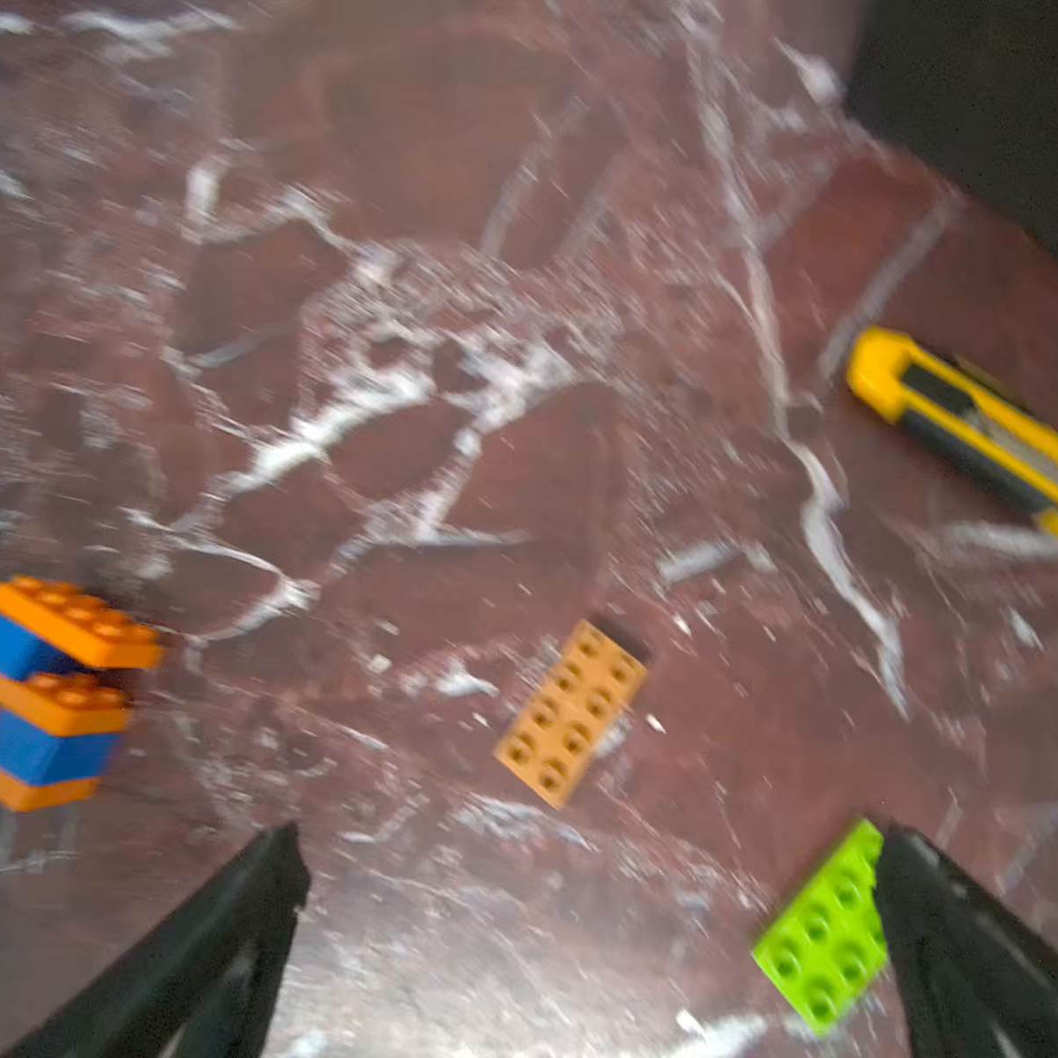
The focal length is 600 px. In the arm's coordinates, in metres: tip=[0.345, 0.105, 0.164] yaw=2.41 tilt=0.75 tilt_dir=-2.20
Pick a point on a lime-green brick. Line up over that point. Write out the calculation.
Lime-green brick: at (819, 953)
Going straight down, the gripper lands at: (621, 764)
Gap right in the image ≈ 0.072 m
Gap up in the image ≈ -0.058 m
Image right, in the arm's axes = (cos(yaw), sin(yaw)) = (cos(2.41), sin(2.41)) = (-0.744, 0.668)
Image up, in the arm's axes = (-sin(yaw), cos(yaw)) = (-0.668, -0.744)
Move = gap right × image right + gap up × image up = 0.072 × (-0.744, 0.668) + (-0.058) × (-0.668, -0.744) = (-0.015, 0.091) m
Goal = tip + move = (0.345, 0.105) + (-0.015, 0.091) = (0.330, 0.196) m
Length of the move = √((-0.015)² + 0.091²) = 0.092 m
Lined up before the move (within 0.02 m)? 0.092 ≥ 0.02, so no
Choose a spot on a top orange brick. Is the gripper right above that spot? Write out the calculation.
Top orange brick: at (90, 629)
Going straight down, the gripper lands at: (621, 764)
Gap right in the image ≈ -0.228 m
Gap up in the image ≈ 0.049 m
Image right, in the arm's axes = (cos(yaw), sin(yaw)) = (cos(2.41), sin(2.41)) = (-0.744, 0.668)
Image up, in the arm's axes = (-sin(yaw), cos(yaw)) = (-0.668, -0.744)
Move = gap right × image right + gap up × image up = -0.228 × (-0.744, 0.668) + 0.049 × (-0.668, -0.744) = (0.137, -0.189) m
Goal = tip + move = (0.345, 0.105) + (0.137, -0.189) = (0.482, -0.084) m
Length of the move = √(0.137² + (-0.189)²) = 0.233 m
Lined up (within 0.02 m)? 0.233 ≥ 0.02, so no
